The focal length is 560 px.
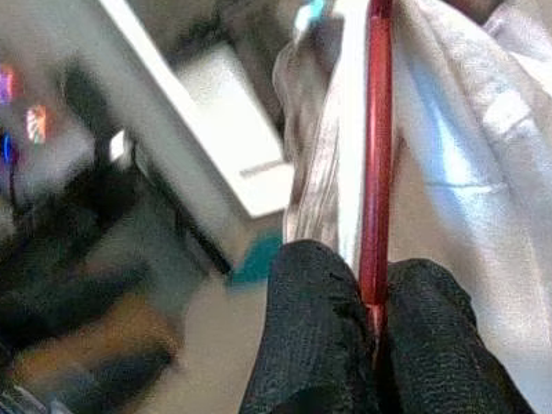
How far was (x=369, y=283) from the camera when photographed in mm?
84

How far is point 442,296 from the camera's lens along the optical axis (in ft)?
0.245

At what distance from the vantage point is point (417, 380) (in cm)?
6.2

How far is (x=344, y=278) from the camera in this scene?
81mm

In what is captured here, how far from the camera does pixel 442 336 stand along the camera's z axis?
0.065 m

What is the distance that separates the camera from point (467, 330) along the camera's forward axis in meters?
0.066

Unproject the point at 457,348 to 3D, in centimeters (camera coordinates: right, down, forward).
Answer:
(2.1, 1.7, 6.2)

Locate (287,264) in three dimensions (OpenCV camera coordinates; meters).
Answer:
(0.002, 0.009, 0.089)

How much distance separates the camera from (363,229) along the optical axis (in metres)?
0.090

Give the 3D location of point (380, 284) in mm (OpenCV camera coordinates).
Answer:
(16, 12, 85)

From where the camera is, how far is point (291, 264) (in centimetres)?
8.7

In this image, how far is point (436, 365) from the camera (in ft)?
0.203
